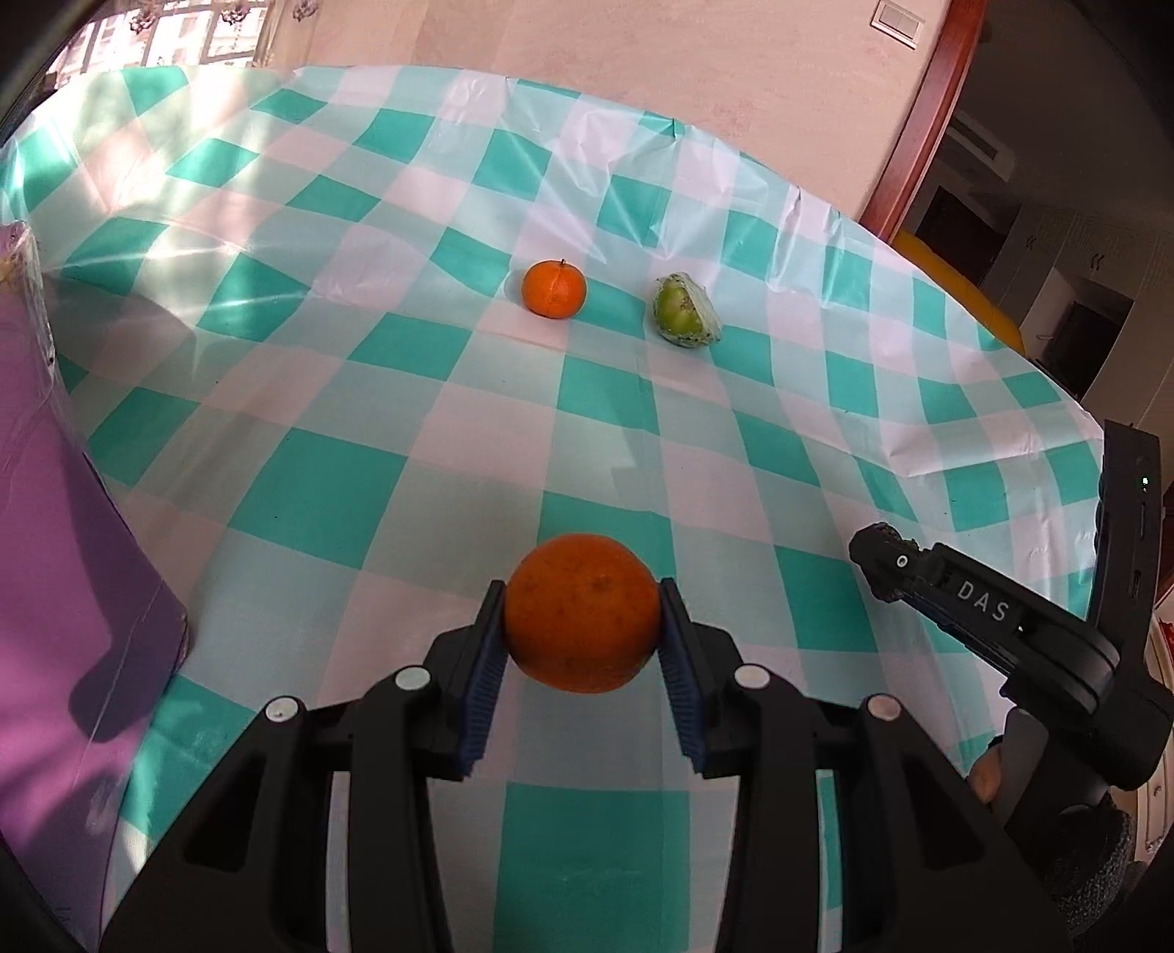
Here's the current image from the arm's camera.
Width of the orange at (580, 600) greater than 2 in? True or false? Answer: false
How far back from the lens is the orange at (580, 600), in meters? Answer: Somewhere near 0.10 m.
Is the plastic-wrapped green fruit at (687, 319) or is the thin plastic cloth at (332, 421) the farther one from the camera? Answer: It's the plastic-wrapped green fruit.
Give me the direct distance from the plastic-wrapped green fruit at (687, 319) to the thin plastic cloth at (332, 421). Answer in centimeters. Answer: I get 24 cm.
